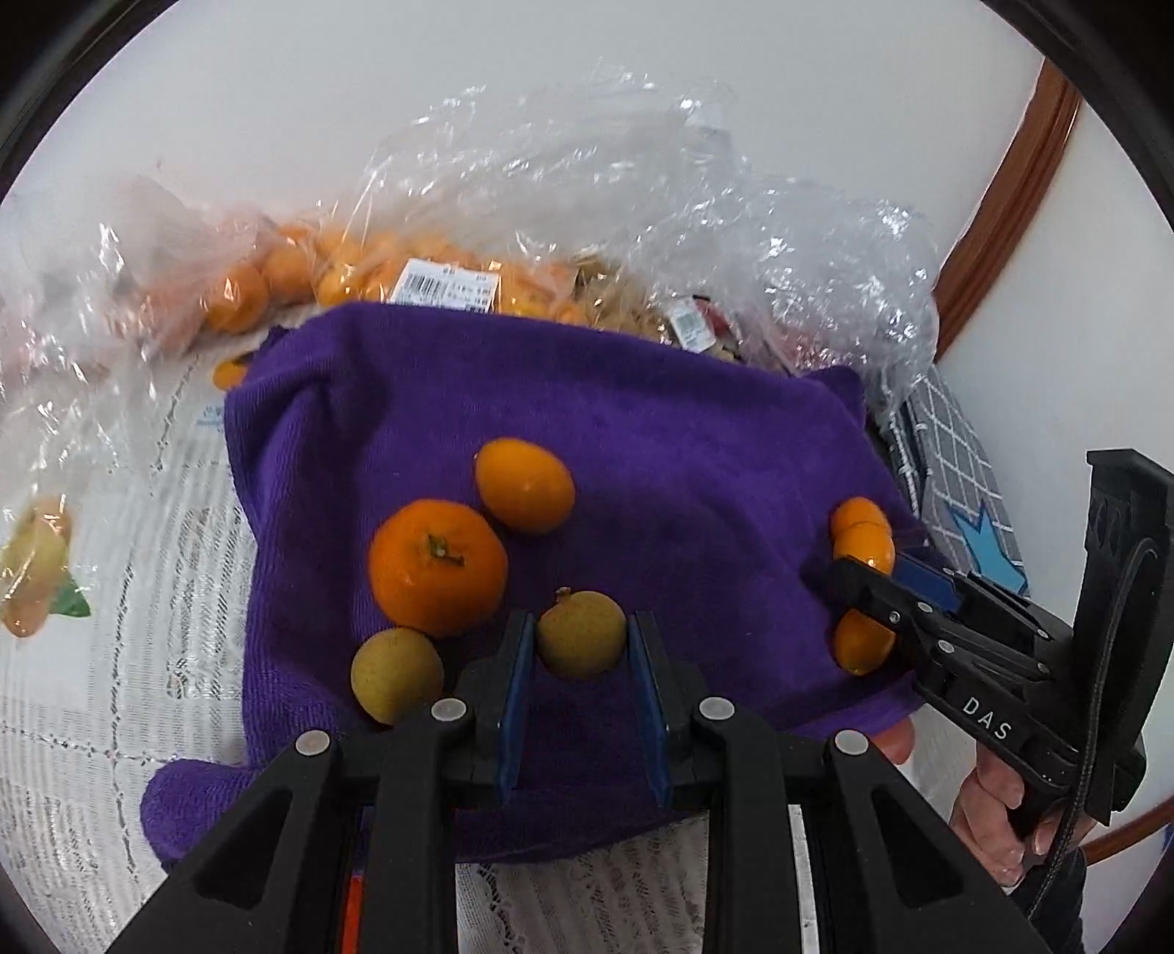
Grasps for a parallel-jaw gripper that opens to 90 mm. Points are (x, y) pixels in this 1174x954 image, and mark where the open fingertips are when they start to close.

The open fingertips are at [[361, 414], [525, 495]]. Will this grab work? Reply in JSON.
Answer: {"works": false, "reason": "finger_hits_object"}

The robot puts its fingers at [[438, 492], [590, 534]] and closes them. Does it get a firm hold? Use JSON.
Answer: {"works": true}

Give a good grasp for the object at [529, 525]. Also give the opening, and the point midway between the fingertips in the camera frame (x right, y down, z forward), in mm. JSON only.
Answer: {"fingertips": [[450, 478], [580, 533]], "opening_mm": 55, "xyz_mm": [-25, -1, 171]}

